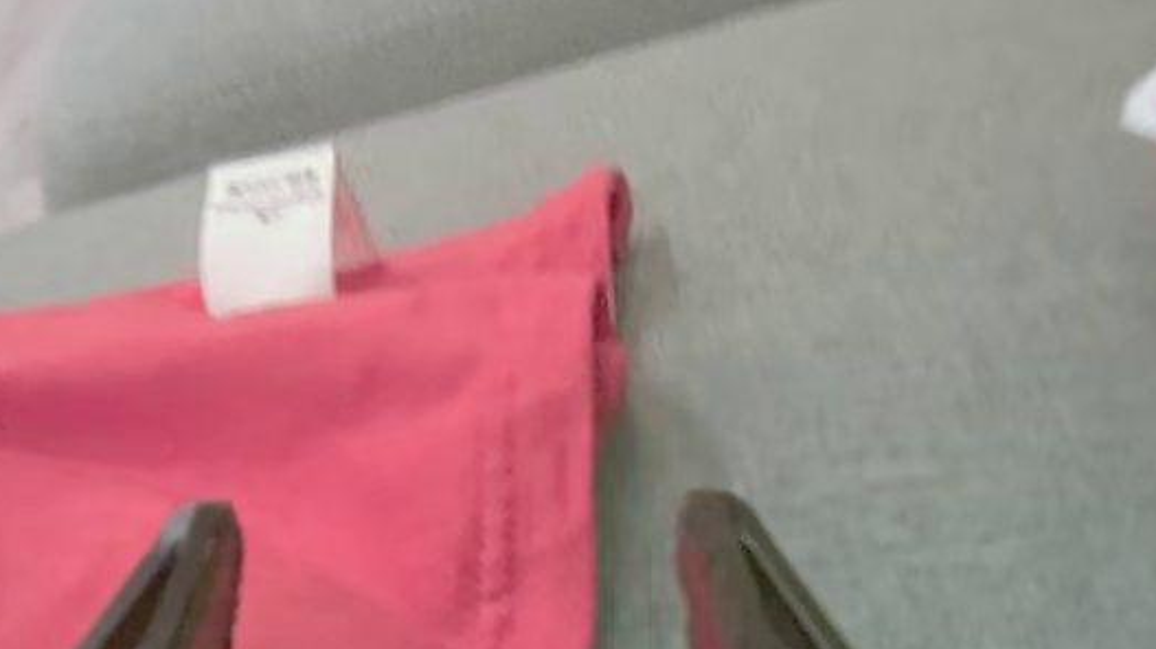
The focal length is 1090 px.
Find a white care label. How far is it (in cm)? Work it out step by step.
Location: (279, 231)
Opposite edges: (200, 246), (363, 213)
Size in the image = √((363 - 200)² + (246 - 213)²) = 166 px
Physical size ≈ 3.1 cm
Depth = focal length · physical size / size in the image = 1090 · 3.1 / 166 = 20.4 cm
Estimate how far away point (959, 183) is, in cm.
20.2
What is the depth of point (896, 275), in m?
0.190
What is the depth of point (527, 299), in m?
0.168
